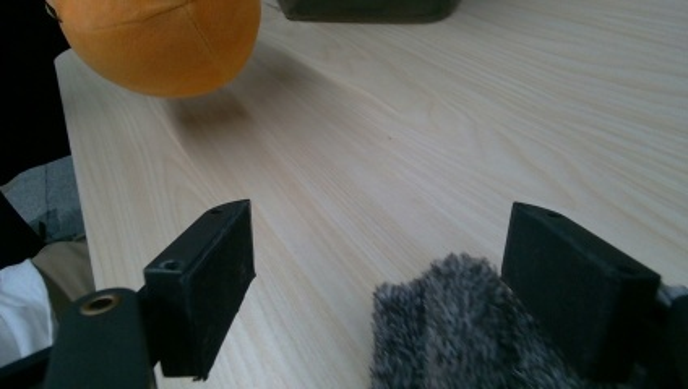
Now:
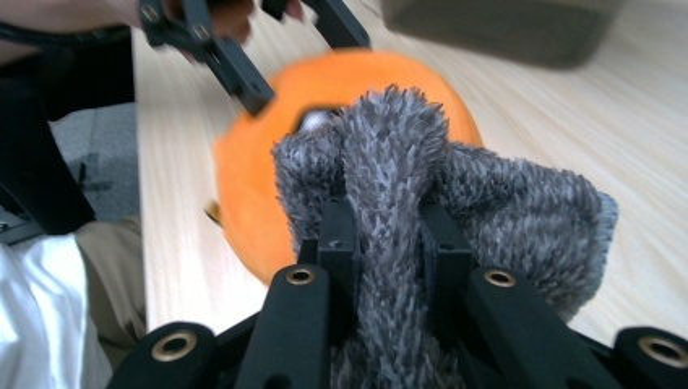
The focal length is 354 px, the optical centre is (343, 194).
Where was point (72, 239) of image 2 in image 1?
[28, 263]
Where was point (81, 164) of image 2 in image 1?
[40, 223]
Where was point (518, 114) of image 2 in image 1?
[398, 62]
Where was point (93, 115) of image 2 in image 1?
[44, 174]
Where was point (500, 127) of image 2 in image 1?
[383, 74]
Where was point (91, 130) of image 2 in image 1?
[45, 188]
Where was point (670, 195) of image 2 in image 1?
[514, 94]
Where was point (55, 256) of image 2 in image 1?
[13, 280]
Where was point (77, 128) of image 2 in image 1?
[29, 190]
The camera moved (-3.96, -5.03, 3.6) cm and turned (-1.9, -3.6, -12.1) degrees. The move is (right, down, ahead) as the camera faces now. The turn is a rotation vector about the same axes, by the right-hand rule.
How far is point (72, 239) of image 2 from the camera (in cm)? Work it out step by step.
Same point in image 1: (28, 263)
Lens distortion: small
With the camera's turn undone = (28, 263) rotated by (1.9, 3.6, 12.1) degrees = (61, 186)
Disparity in y = 186 - 239 = -53 px
Pixels from centre = 186 - 194 = -8 px
Depth = (focal length * move down - pixels from centre * move ahead) / disparity = (354 * (-5.03) - (-8) * 3.6) / (-53) = (-1780.62 - (-28.8)) / (-53) = -1751.82 / (-53) = 33.1 cm
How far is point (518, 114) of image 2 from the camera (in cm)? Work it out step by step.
Same point in image 1: (398, 62)
Lens distortion: small
With the camera's turn undone = (398, 62) rotated by (1.9, 3.6, 12.1) degrees = (450, 64)
Disparity in x = 450 - 518 = -68 px
Pixels from centre = 450 - 343 = 107 px
Depth = (focal length * move right - pixels from centre * move ahead) / disparity = (354 * (-3.96) - 107 * 3.6) / (-68) = (-1401.84 - 385.2) / (-68) = -1787.04 / (-68) = 26.3 cm
